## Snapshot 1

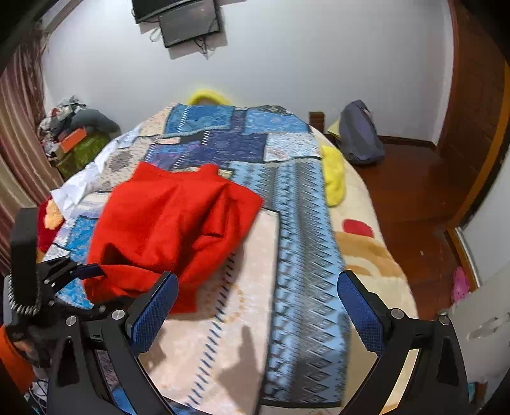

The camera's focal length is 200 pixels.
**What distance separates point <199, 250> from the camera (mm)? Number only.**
221

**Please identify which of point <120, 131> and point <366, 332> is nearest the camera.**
point <366, 332>

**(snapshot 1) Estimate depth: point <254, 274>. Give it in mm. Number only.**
235

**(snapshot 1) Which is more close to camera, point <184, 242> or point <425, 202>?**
point <184, 242>

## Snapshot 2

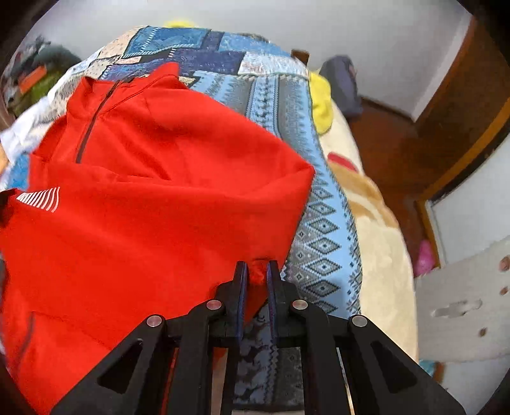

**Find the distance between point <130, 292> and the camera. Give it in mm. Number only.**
104

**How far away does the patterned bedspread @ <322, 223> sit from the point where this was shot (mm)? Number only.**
136

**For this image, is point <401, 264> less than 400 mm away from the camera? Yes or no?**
Yes.

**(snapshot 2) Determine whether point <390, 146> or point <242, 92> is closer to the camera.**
point <242, 92>

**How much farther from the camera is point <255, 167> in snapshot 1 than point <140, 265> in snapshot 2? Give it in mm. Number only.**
288

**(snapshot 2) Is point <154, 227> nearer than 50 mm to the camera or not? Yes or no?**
No.

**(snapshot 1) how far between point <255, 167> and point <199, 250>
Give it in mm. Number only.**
237

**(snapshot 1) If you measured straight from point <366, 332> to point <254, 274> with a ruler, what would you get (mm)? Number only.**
177

